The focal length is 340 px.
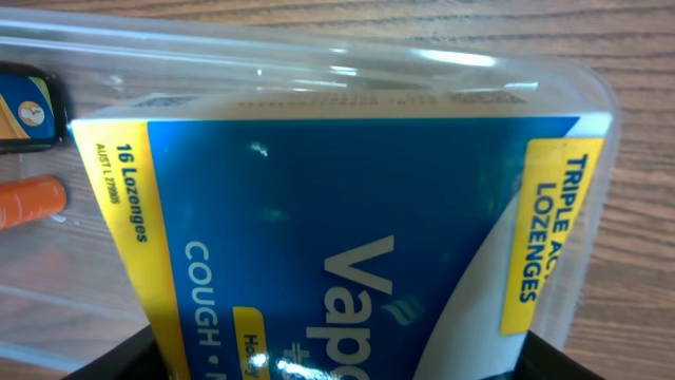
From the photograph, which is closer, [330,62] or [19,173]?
[330,62]

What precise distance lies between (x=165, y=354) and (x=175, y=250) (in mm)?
24

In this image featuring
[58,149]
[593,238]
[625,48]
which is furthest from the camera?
[58,149]

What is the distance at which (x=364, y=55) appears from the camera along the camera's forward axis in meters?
0.189

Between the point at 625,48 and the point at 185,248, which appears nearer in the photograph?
the point at 185,248

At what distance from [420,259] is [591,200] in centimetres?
18.2

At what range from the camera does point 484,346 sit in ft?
0.202

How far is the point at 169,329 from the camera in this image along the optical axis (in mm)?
64

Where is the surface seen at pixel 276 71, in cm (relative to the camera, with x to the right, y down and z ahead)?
(-3.3, -6.8, 19.8)

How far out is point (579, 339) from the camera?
0.665ft

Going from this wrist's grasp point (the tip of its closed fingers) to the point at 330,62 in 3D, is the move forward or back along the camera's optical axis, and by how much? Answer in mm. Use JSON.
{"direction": "forward", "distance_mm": 98}

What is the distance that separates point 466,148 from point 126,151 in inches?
2.05

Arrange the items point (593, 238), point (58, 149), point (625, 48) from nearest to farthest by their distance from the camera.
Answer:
1. point (625, 48)
2. point (593, 238)
3. point (58, 149)

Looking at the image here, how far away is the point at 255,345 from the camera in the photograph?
63 millimetres

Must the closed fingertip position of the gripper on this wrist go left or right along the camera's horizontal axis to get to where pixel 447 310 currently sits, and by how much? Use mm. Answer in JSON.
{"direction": "right", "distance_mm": 20}

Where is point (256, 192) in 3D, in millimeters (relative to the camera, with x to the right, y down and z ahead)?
(-12, 1, 54)

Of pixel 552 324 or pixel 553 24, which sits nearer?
pixel 553 24

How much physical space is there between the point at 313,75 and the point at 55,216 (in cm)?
21.0

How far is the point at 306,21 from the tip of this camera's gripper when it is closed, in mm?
160

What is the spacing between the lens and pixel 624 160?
0.591 ft

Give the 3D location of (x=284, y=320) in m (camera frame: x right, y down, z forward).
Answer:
(-0.009, 0.024, 0.061)

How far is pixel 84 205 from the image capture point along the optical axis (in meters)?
0.235

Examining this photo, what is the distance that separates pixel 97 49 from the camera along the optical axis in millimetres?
211

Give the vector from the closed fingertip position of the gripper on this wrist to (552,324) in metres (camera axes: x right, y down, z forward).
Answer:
(0.131, 0.047, 0.109)

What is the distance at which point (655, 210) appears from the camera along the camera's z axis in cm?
18.3

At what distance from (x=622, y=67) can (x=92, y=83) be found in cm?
30.4

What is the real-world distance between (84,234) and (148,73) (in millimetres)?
125
